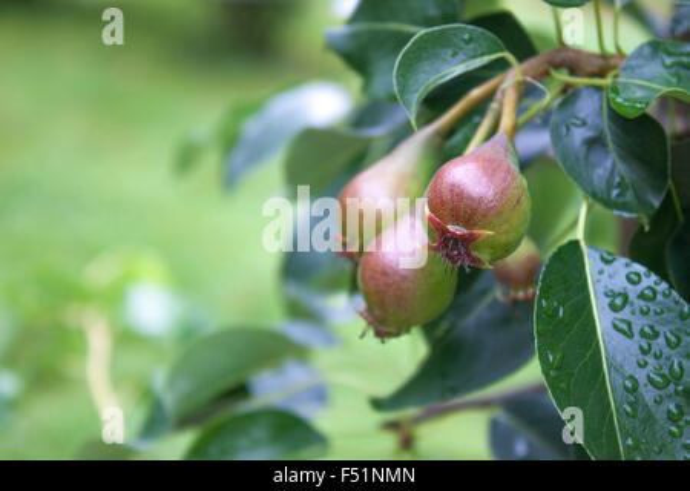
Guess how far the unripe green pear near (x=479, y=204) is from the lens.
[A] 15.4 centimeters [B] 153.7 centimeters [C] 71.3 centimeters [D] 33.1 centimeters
D
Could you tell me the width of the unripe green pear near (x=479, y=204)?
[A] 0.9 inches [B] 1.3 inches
B
